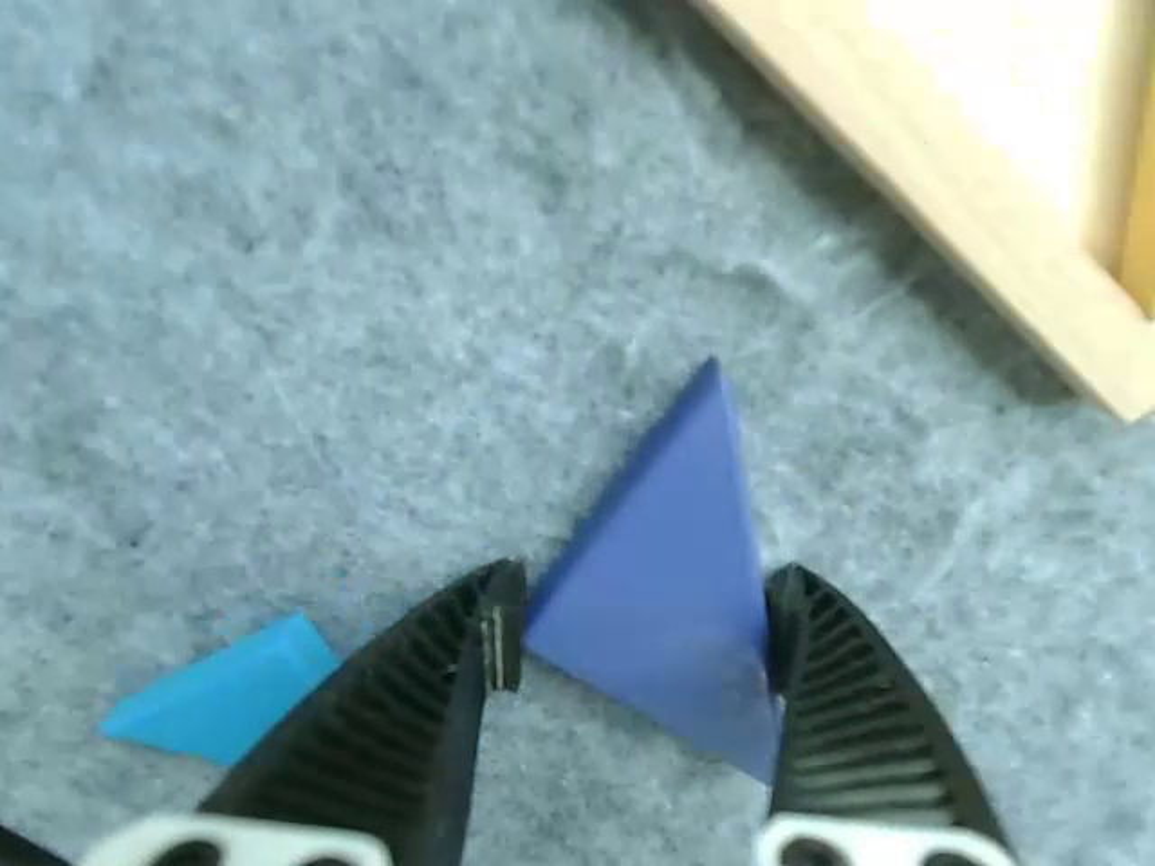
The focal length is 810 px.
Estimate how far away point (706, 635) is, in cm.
10.8
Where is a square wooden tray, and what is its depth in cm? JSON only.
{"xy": [993, 112], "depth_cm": 8.8}
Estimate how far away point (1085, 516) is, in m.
0.11
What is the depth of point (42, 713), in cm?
12.5
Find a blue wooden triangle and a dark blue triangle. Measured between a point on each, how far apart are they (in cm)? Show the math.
Blue wooden triangle: pixel (210, 708), depth ≈ 11.5 cm
Dark blue triangle: pixel (646, 608), depth ≈ 10.7 cm
Difference across the image ≈ 6.3 cm
Depth difference = 11.5 − 10.7 = 0.8 cm
Total distance = √(difference across the image² + depth difference²) = √(6.3² + 0.8²) = 6.4 cm
